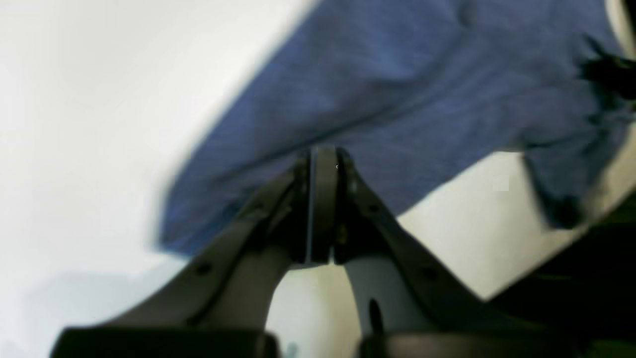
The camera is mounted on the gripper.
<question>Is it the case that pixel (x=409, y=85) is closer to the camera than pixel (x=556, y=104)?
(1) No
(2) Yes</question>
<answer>2</answer>
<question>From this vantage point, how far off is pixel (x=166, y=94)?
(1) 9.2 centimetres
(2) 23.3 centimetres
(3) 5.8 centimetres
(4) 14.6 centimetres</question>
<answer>4</answer>
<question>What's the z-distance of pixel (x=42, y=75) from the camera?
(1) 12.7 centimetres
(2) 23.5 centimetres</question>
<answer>1</answer>
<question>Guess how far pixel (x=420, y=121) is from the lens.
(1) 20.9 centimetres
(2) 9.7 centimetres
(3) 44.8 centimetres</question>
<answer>1</answer>
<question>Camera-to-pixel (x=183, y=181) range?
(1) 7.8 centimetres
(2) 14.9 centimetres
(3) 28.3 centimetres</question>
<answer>2</answer>
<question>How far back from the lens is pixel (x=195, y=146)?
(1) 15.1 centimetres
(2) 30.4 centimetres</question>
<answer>1</answer>
